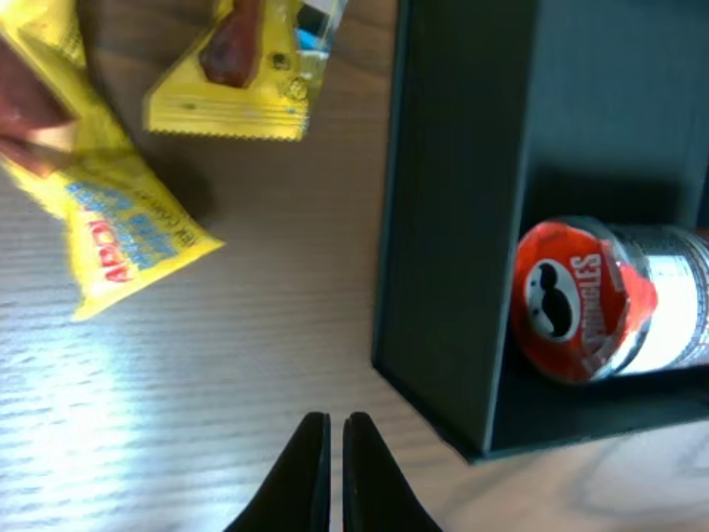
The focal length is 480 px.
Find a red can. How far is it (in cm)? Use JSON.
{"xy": [641, 297], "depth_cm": 17.6}
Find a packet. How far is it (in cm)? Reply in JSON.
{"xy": [0, 53], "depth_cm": 13.1}
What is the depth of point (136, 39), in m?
0.167
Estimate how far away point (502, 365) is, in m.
0.224
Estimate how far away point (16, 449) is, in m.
0.179
